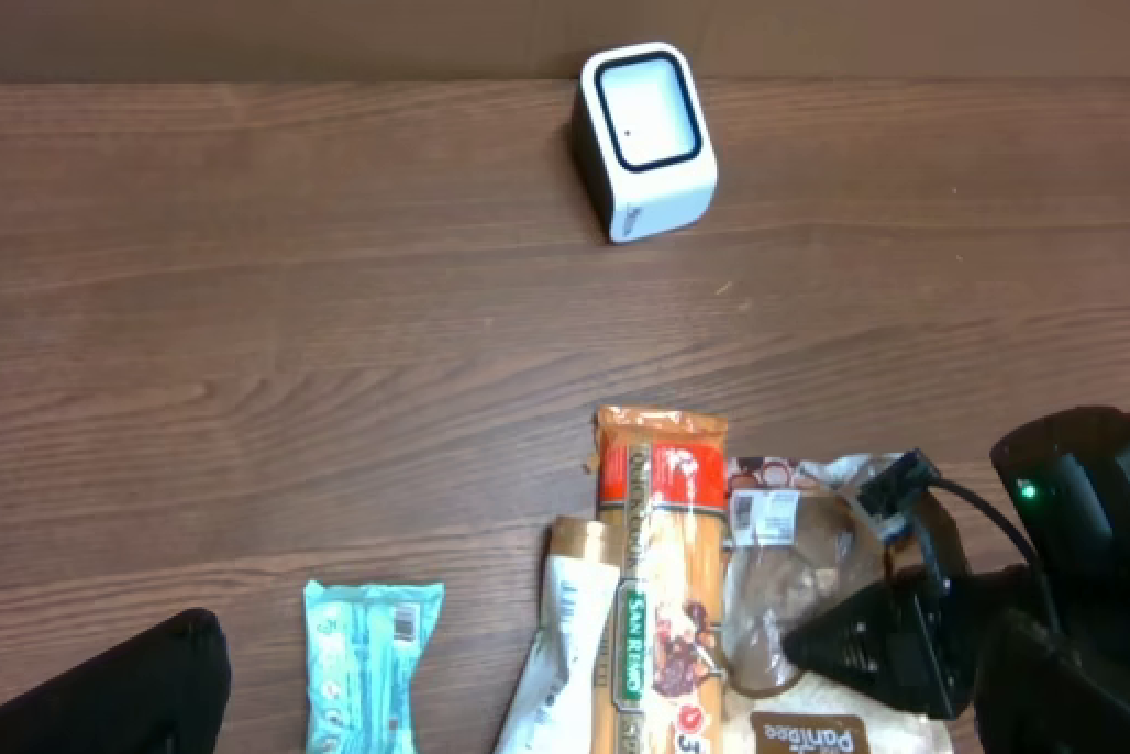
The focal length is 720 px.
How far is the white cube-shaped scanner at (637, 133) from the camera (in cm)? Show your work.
Actual size ≈ 13.8 cm
Edge pixels: (614, 49), (665, 229)
Apparent size = √((665 − 614)² + (229 − 49)²) = 187 px
Depth = focal length × actual size / apparent size = 720 × 13.8 / 187 = 53.1 cm
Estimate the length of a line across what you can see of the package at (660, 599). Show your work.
Actual size ≈ 7.2 cm
Edge pixels: (616, 599), (720, 600)
Apparent size = √((720 − 616)² + (600 − 599)²) = 104 px
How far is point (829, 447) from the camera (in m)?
0.56
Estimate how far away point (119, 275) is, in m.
0.50
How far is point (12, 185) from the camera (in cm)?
51.1
